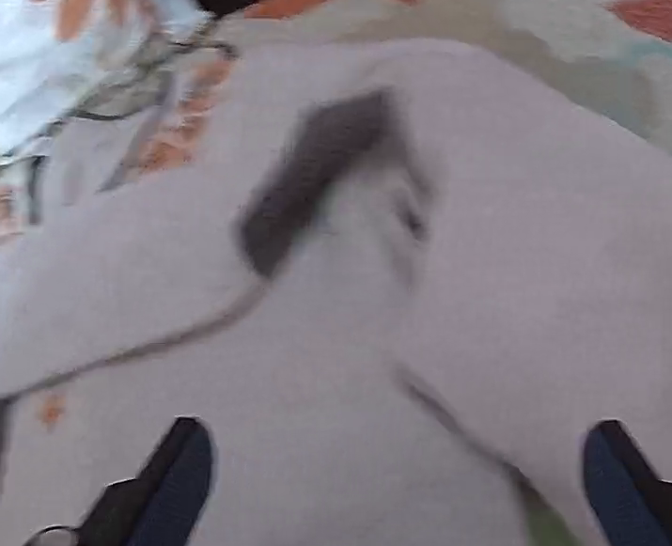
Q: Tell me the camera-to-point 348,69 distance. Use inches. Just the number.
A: 11.5
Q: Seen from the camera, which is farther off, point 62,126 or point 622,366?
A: point 62,126
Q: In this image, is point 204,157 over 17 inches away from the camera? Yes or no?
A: No
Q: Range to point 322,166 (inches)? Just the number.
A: 9.8
